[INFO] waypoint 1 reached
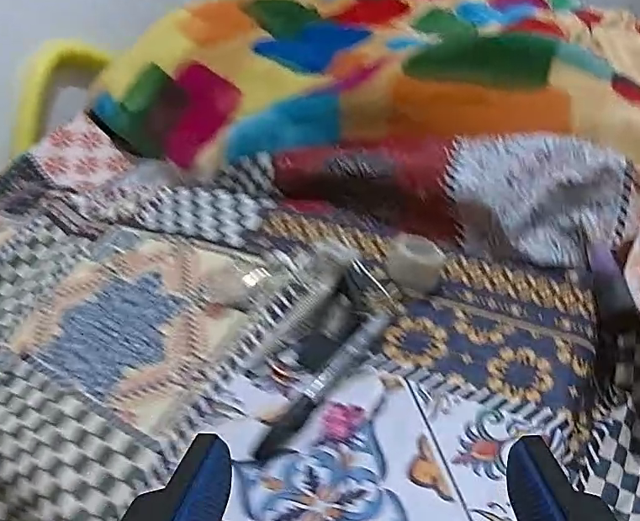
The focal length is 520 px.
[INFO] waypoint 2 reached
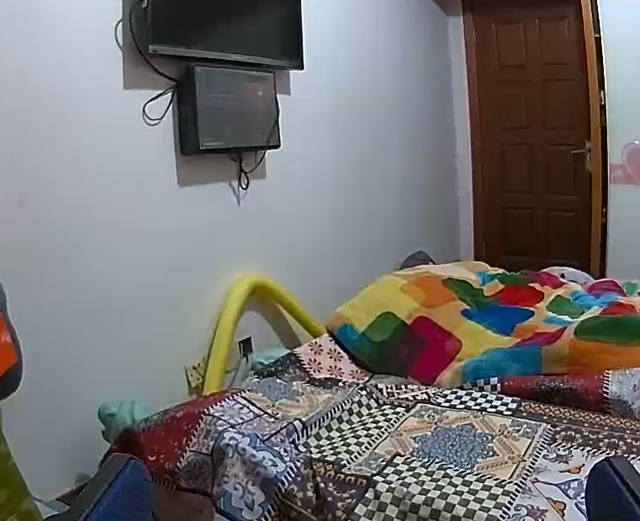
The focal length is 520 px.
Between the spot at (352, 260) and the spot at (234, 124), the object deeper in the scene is the spot at (352, 260).
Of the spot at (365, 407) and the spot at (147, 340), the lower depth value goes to the spot at (365, 407).
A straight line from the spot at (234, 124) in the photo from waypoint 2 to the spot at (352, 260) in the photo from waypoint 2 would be 95 cm long.
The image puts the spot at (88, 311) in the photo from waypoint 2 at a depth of 135 cm.
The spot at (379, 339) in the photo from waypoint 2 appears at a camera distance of 119 cm.
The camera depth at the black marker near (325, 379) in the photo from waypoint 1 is 32 cm.
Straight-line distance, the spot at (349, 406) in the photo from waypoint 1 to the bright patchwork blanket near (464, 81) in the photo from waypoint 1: 34 cm.
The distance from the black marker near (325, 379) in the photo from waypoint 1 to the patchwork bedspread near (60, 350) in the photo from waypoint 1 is 23 cm.
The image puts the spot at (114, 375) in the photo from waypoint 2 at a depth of 141 cm.
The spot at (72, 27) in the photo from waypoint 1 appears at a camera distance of 128 cm.
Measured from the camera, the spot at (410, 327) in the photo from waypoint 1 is 34 cm away.
